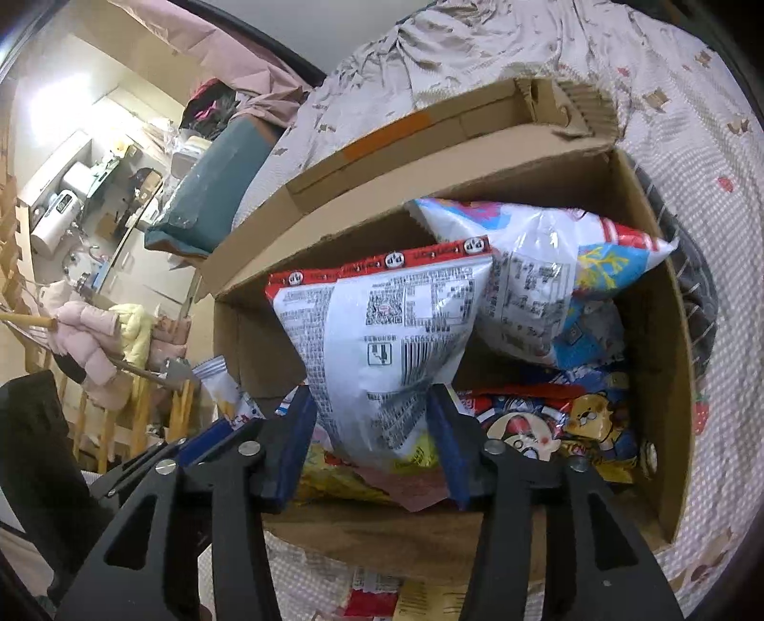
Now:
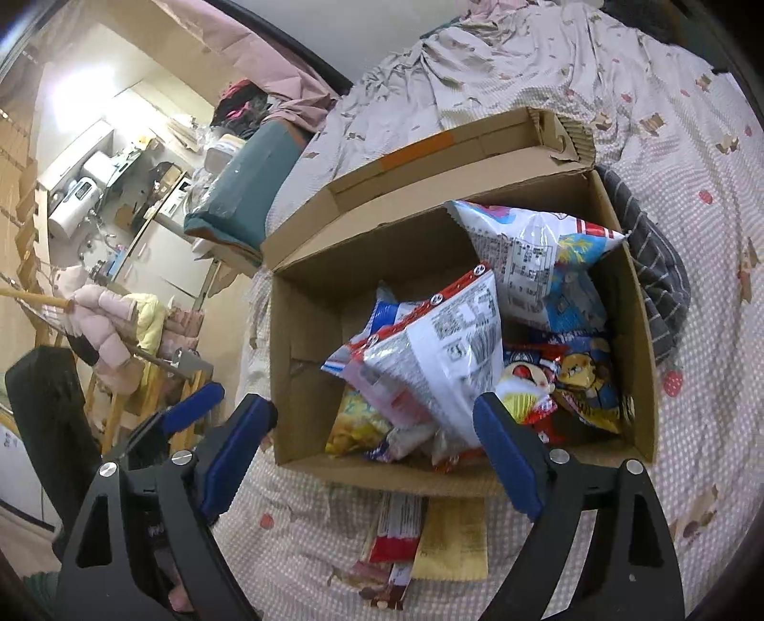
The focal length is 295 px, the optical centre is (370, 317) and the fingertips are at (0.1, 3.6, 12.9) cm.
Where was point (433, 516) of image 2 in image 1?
[410, 583]
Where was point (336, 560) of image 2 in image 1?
[317, 602]
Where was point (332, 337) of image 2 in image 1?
[293, 370]
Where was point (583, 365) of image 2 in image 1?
[597, 410]
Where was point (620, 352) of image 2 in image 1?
[644, 389]
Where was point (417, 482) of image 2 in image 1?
[387, 556]
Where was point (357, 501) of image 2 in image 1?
[330, 557]
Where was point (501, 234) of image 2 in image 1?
[488, 247]
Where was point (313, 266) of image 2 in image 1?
[257, 290]
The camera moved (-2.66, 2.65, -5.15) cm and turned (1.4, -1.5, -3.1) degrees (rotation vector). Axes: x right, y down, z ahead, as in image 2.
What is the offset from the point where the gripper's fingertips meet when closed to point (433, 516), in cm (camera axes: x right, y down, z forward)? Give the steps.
Same point in image 1: (410, 583)
Lens distortion: too large to triangulate
Depth ≈ 19.4 cm
Right of the camera ≈ 5.1 cm
Down from the camera ≈ 16.0 cm
Offset = (right, down, depth) − fingertips = (5.1, 16.0, 19.4) − (0.1, 3.6, 12.9) = (5.0, 12.4, 6.5) cm
Would the fingertips close on that exact spot? no
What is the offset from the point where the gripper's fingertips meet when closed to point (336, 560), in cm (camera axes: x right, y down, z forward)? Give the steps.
Same point in image 1: (317, 602)
Lens distortion: too large to triangulate
Depth ≈ 22.6 cm
Right of the camera ≈ -3.5 cm
Down from the camera ≈ 25.1 cm
Offset = (right, down, depth) − fingertips = (-3.5, 25.1, 22.6) − (0.1, 3.6, 12.9) = (-3.6, 21.5, 9.7) cm
Would the fingertips close on that exact spot? no
